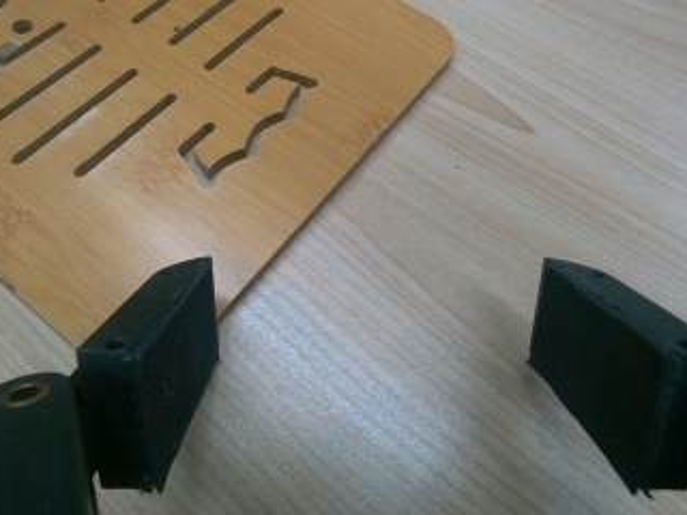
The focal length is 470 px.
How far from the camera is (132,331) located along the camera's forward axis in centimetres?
6.4

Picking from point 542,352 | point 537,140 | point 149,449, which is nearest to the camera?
point 149,449

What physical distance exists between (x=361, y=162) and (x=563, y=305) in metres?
0.067

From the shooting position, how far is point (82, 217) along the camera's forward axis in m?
0.114

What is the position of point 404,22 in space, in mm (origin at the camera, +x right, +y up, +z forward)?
(20, 76, 151)

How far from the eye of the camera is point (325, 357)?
10.6cm

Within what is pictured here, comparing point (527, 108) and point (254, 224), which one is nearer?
point (254, 224)

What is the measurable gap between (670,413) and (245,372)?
0.077 meters

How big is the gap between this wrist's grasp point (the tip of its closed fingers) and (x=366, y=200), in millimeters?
25

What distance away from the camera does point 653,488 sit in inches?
2.60

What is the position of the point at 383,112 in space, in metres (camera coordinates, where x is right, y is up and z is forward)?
(0.011, 0.042, 0.134)

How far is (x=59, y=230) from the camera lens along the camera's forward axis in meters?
0.111

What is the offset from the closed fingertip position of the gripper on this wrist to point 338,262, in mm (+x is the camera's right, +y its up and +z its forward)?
(-8, 5, 4)

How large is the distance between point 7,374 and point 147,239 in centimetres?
4.1

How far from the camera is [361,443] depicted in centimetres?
9.9

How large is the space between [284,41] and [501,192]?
0.080 meters

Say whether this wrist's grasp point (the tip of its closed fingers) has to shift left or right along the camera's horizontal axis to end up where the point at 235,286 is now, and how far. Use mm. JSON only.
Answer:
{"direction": "left", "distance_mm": 32}

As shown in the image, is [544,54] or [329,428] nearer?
[329,428]

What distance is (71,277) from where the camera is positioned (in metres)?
0.106

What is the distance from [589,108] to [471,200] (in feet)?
0.181

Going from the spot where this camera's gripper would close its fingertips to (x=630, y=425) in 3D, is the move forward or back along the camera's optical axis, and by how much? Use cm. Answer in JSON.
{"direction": "back", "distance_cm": 4.4}

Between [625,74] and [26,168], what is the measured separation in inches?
7.16

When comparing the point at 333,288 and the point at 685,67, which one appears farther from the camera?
the point at 685,67

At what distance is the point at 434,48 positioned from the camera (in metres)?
0.147

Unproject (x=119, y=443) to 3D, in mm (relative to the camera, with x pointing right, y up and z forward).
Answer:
(-30, -25, 62)

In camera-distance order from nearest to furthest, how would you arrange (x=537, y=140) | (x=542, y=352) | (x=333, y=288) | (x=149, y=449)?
1. (x=149, y=449)
2. (x=542, y=352)
3. (x=333, y=288)
4. (x=537, y=140)

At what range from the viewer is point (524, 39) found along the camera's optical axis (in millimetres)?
157
